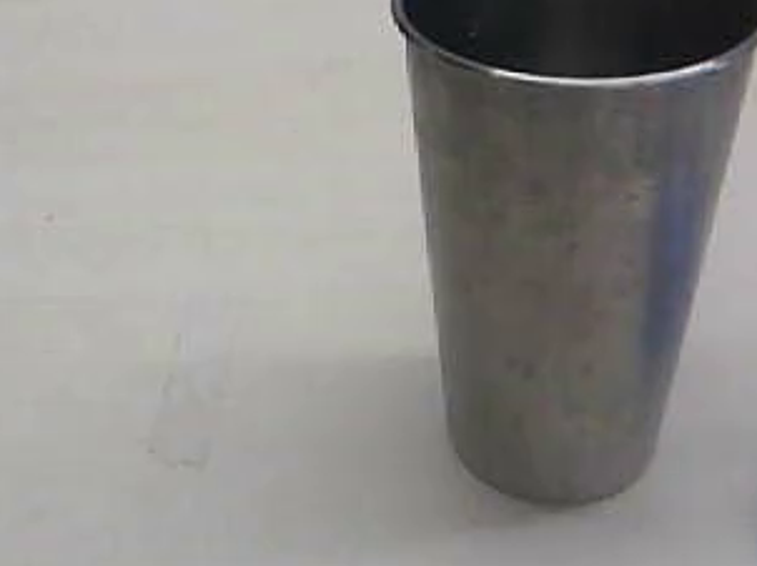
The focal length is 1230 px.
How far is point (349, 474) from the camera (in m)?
0.37
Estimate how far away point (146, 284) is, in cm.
45.1
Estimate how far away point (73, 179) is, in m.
0.51
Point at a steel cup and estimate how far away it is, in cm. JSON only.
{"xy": [582, 214], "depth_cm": 28.3}
